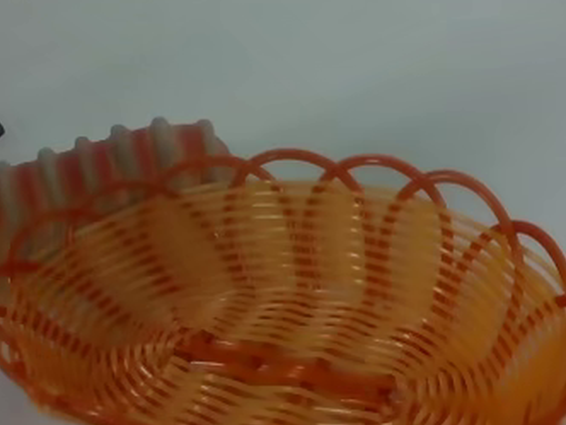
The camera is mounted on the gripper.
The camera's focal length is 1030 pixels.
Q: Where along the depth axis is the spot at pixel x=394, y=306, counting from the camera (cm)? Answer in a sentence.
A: The depth is 35.6 cm.
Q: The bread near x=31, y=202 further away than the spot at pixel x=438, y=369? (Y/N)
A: Y.
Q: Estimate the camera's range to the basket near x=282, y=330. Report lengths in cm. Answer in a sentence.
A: The basket near x=282, y=330 sits about 35.9 cm away.
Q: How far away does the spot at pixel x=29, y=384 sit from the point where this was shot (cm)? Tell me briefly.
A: 29.4 cm or so.
